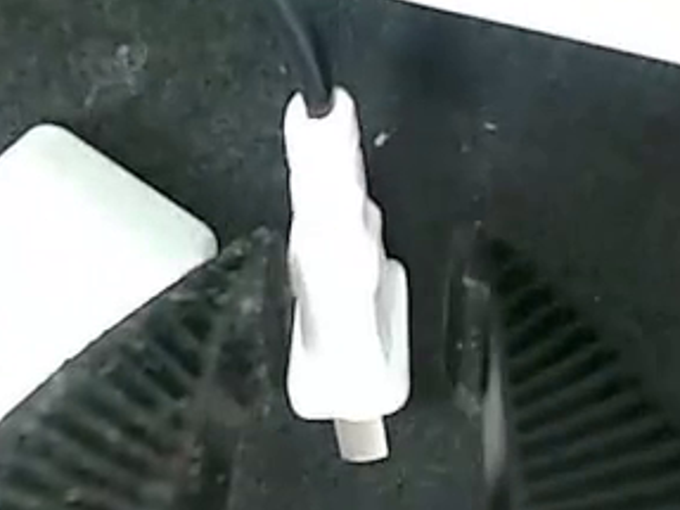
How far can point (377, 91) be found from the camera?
133mm

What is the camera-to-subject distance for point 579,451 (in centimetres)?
9.5

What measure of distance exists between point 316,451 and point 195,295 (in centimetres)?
5.0

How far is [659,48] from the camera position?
3.78 inches

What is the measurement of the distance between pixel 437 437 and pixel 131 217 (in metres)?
0.06

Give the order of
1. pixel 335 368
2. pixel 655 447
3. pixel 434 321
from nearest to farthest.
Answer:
pixel 655 447, pixel 335 368, pixel 434 321

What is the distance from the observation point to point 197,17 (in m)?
0.13

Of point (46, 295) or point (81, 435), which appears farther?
point (46, 295)

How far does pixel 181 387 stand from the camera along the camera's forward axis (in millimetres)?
104

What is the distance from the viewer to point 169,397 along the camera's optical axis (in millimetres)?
102

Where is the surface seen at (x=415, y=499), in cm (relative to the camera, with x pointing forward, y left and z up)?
(16.3, -1.1, -3.5)

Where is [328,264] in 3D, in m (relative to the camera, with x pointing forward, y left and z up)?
(0.121, 0.001, -0.001)

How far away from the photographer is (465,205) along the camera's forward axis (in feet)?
0.46

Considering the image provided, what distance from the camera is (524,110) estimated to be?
13.4cm

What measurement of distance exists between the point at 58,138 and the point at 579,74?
6.5 centimetres

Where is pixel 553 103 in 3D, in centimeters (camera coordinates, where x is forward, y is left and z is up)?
(13.3, -2.7, 1.9)

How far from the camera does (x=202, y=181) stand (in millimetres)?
140

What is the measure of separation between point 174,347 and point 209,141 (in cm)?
3.7

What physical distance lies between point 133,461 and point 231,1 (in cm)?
5.9

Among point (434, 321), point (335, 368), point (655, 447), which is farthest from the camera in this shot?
point (434, 321)

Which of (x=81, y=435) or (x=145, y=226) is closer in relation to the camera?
(x=81, y=435)

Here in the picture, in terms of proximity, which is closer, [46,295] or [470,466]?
[46,295]

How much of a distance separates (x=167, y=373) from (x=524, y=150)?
5.6cm
